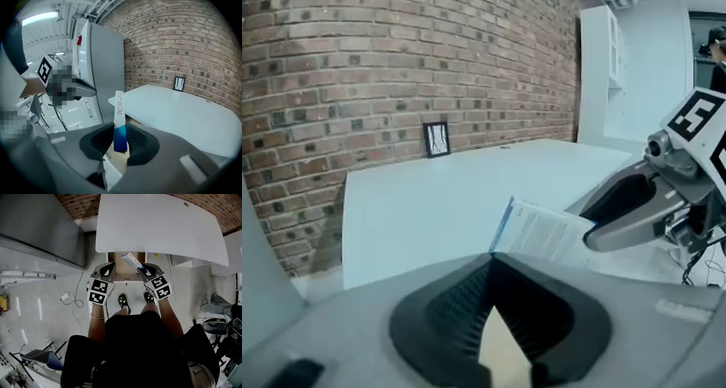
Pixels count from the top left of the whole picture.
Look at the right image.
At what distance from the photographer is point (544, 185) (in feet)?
1.608

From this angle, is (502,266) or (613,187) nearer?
(502,266)

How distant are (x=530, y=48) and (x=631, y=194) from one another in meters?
1.205

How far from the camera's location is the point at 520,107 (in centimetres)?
104.5

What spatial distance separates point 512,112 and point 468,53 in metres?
0.433

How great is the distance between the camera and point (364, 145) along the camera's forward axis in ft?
1.992

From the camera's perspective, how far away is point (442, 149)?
790 millimetres

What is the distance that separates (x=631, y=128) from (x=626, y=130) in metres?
0.072

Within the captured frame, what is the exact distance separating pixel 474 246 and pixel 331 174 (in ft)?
2.086

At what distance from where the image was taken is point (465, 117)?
840 mm

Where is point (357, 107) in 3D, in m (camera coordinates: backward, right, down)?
(-0.538, -0.467, -0.302)

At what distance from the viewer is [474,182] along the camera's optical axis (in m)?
0.525

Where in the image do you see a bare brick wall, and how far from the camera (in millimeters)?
[399,16], 471 millimeters

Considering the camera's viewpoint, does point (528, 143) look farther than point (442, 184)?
Yes

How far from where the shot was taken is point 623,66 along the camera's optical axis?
1407 mm

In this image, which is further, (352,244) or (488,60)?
(488,60)

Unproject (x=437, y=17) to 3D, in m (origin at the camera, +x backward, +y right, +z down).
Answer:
(-0.557, -0.207, -0.752)

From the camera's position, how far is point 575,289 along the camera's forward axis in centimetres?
6.9
